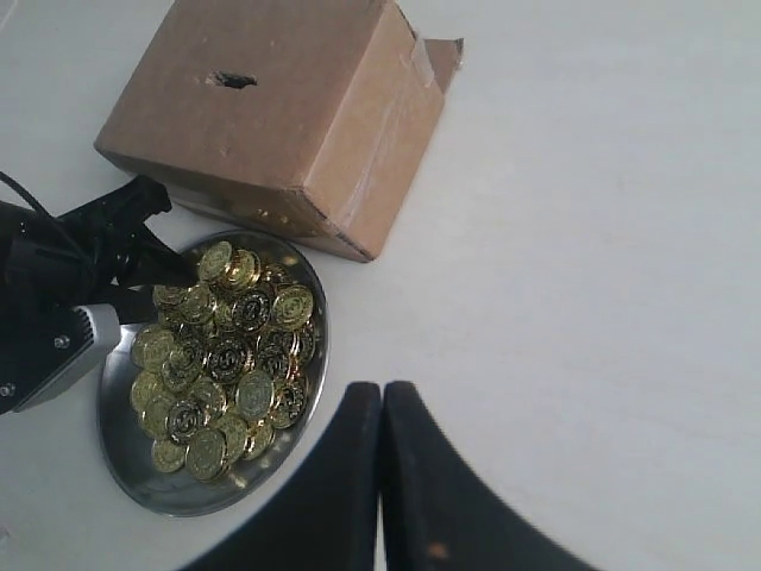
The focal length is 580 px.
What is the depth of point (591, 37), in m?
0.415
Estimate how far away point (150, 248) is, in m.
0.374
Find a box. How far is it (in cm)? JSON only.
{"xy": [283, 118], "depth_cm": 35.2}
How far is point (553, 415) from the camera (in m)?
0.329
